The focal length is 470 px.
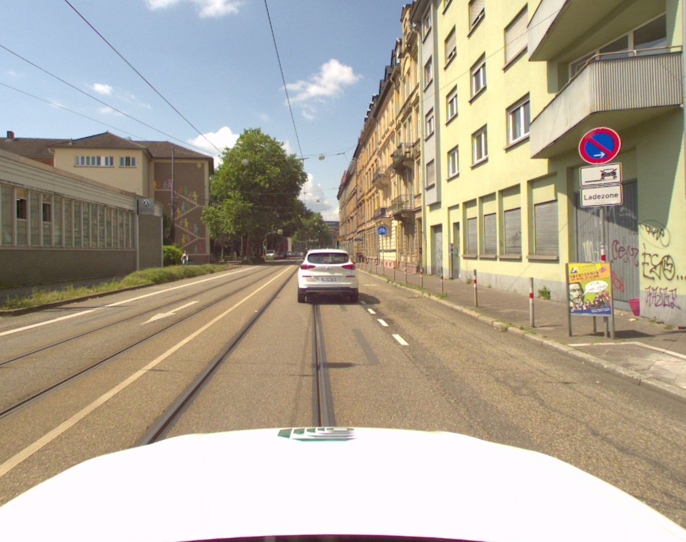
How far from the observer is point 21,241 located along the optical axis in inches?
795

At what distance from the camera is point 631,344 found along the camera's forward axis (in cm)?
763

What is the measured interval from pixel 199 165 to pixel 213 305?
51835mm

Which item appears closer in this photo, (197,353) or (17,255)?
(197,353)

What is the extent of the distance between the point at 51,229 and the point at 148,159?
39.2 metres

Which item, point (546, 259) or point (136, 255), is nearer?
point (546, 259)

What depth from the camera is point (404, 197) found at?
34411 mm

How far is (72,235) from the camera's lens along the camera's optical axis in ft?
81.9

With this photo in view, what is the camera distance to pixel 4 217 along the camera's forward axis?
759 inches

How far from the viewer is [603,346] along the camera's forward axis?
7.47 m

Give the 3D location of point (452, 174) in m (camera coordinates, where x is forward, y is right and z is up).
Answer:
(22.46, 5.09, 4.53)

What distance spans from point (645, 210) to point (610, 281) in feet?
7.17

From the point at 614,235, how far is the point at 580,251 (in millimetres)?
1516

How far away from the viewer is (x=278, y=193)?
200 feet

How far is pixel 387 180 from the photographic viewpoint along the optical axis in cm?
3944

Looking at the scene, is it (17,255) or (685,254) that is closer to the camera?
(685,254)

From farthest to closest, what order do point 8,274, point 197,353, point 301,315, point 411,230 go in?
point 411,230 > point 8,274 > point 301,315 > point 197,353

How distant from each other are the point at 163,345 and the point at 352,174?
69.4m

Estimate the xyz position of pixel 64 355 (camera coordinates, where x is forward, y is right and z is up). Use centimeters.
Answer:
(685, -424, -126)

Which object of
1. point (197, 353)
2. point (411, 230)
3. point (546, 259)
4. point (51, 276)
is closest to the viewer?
point (197, 353)

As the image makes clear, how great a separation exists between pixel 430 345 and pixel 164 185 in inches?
2304

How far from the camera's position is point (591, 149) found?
8.09m

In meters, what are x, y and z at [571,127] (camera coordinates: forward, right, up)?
(10.12, 4.75, 3.01)
